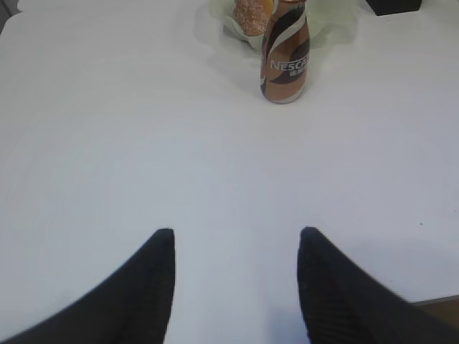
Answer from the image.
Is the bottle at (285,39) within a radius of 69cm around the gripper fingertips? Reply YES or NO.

YES.

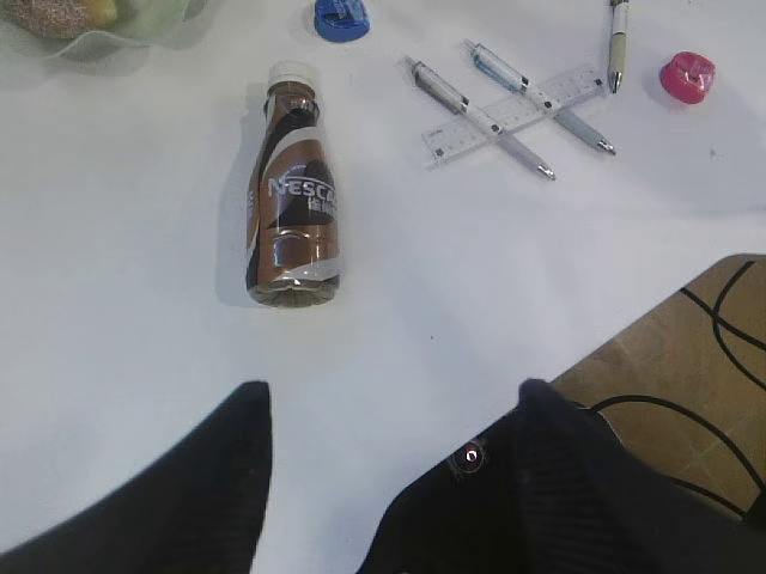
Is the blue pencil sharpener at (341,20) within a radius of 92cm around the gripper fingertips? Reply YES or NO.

YES.

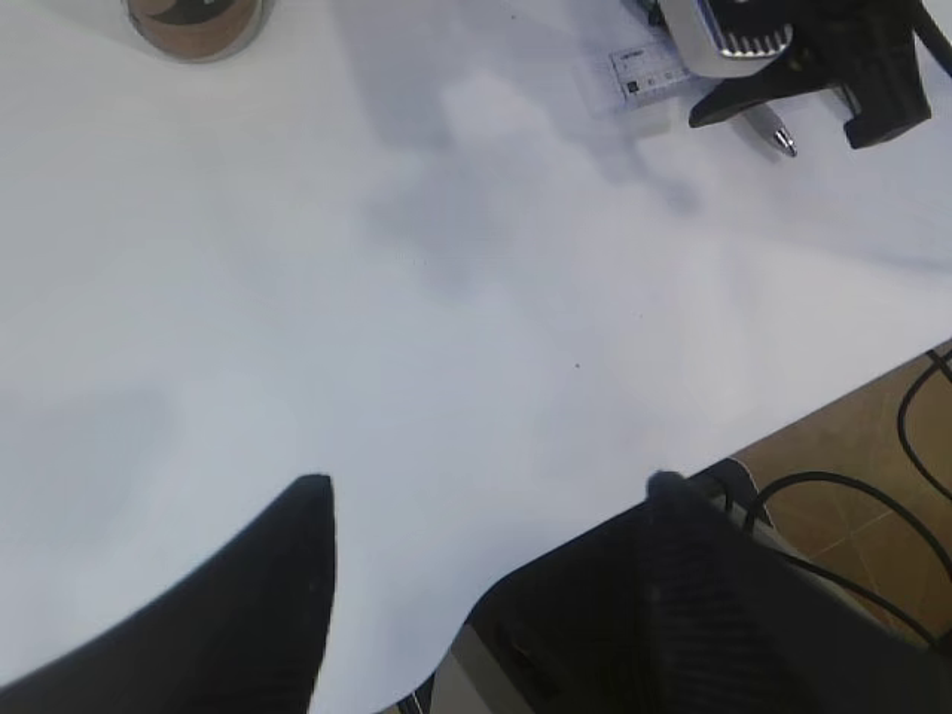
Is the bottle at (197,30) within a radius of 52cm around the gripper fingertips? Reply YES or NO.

YES.

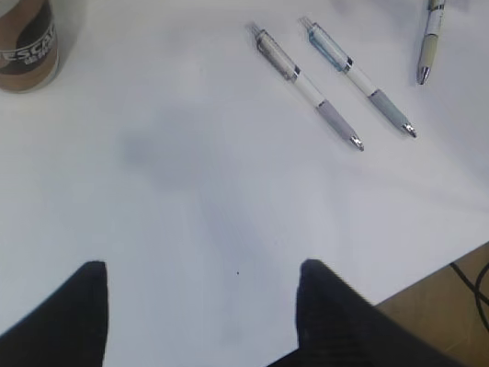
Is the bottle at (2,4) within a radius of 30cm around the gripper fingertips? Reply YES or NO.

YES.

